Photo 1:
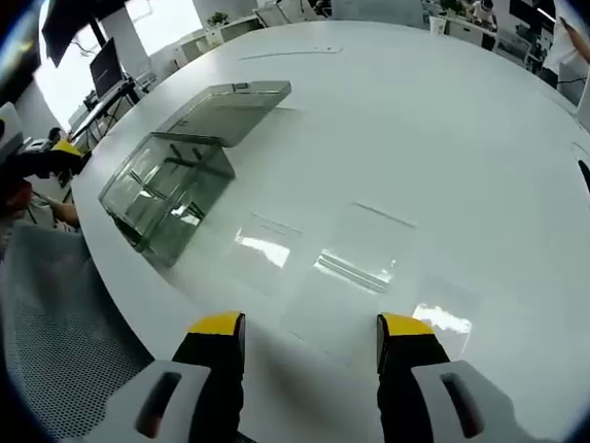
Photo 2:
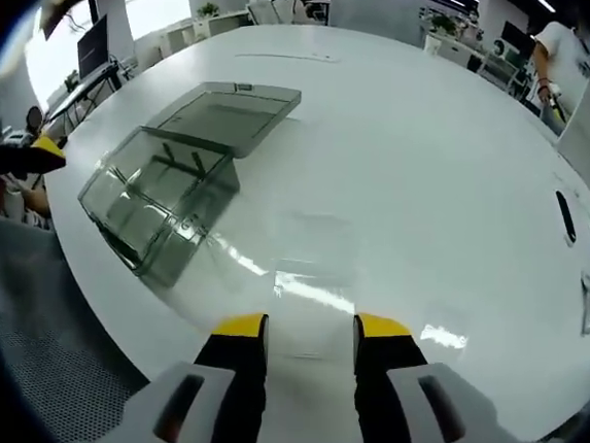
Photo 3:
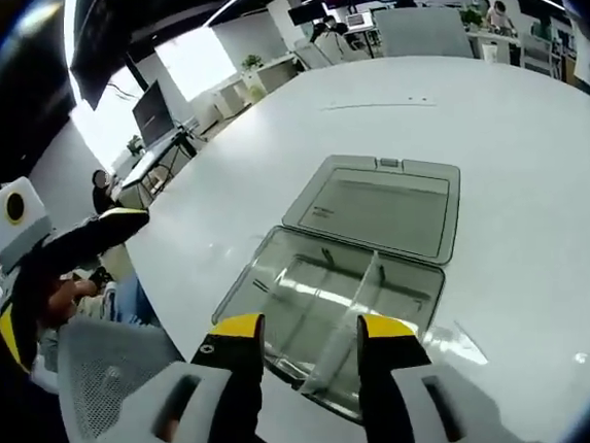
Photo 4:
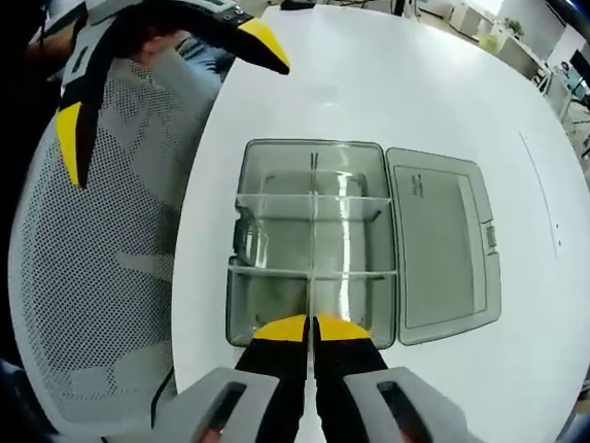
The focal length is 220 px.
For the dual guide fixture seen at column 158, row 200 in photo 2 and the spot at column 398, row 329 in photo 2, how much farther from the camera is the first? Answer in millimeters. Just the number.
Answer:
112
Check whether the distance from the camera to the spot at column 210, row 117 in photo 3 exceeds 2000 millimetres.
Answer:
yes
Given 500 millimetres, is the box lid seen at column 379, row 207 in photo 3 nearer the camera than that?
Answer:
yes
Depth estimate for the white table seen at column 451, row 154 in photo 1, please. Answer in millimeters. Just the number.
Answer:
168
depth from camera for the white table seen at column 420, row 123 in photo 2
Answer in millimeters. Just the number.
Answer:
252
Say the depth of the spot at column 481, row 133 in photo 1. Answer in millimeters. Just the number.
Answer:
175
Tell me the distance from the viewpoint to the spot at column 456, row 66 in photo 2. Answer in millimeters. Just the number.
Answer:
540
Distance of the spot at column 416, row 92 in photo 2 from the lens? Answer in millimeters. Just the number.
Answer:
312
